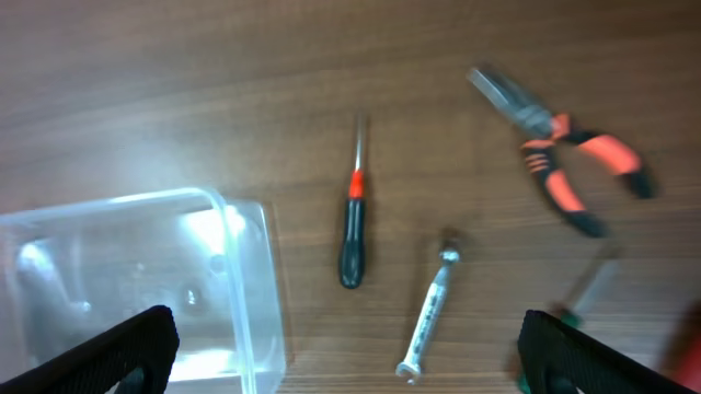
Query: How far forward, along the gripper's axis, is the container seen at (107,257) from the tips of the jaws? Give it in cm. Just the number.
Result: 22.0
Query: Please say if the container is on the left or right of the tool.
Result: left
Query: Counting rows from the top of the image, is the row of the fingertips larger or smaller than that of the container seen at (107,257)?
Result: larger
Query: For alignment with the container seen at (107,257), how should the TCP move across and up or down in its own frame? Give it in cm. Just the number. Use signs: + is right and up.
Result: -24.0, -13.1
